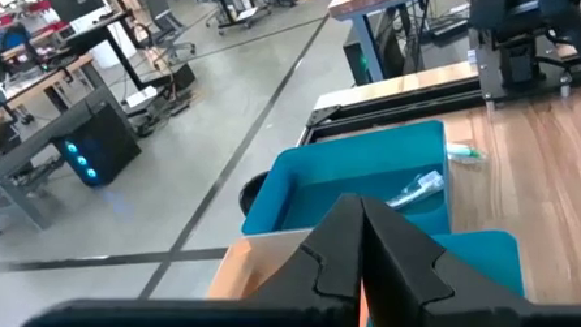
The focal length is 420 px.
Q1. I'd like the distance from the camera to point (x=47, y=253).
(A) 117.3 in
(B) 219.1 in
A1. (A) 117.3 in

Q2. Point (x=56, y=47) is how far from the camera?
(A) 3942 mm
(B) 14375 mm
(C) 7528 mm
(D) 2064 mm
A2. (A) 3942 mm

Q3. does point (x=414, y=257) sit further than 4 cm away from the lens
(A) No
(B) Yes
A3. (B) Yes

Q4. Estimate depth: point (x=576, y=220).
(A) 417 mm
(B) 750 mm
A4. (A) 417 mm

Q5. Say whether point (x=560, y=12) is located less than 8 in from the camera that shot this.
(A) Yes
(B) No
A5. (B) No

